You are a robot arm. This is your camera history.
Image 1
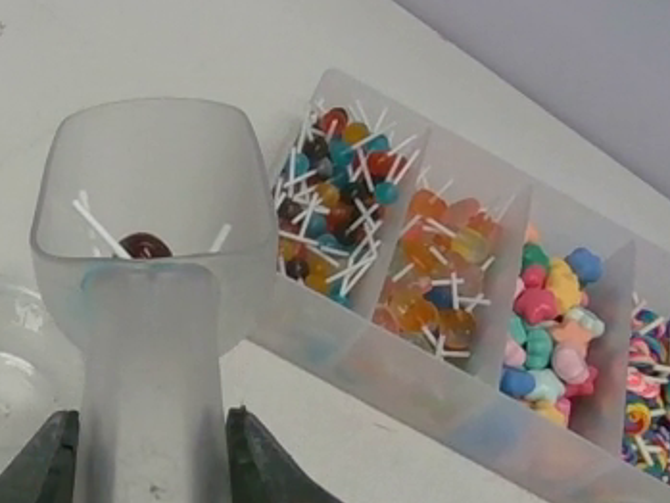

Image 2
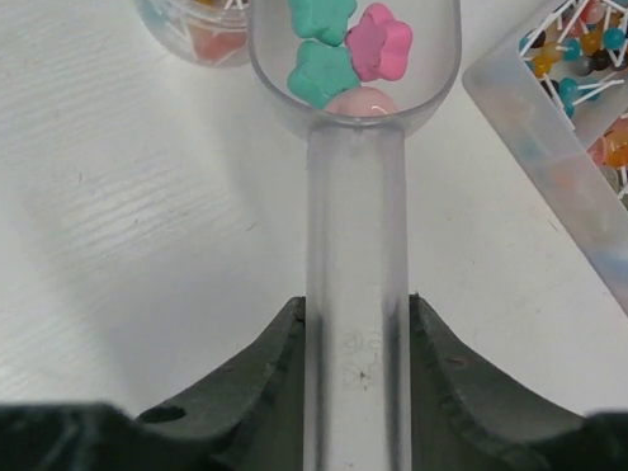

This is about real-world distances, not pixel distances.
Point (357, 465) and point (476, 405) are 50 mm apart.
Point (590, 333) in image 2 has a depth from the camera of 357 mm.
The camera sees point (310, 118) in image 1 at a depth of 482 mm.
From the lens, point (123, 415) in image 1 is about 133 mm away.
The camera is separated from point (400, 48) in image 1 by 661 mm.
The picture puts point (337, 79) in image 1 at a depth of 516 mm.
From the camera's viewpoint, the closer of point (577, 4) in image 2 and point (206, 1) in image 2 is point (206, 1) in image 2.
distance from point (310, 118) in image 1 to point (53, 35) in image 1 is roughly 175 mm
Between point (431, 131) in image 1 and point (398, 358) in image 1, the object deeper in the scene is point (431, 131) in image 1.
